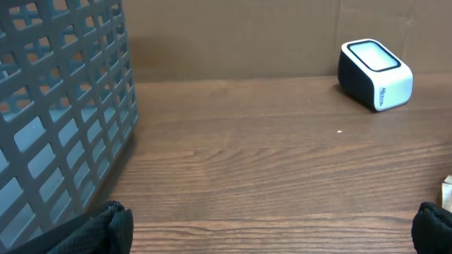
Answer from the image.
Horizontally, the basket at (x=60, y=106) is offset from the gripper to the left.
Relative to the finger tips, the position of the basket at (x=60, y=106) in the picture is higher.
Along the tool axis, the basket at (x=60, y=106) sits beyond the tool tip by 137 mm.
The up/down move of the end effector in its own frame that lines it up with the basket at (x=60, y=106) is 20 mm down.
